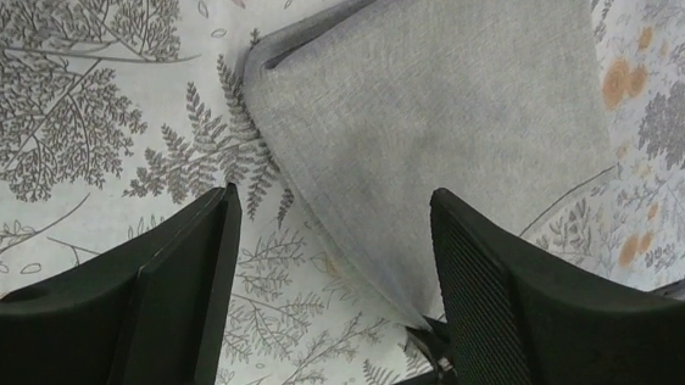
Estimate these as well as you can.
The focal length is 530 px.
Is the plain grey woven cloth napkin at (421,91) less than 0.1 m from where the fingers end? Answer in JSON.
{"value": false}
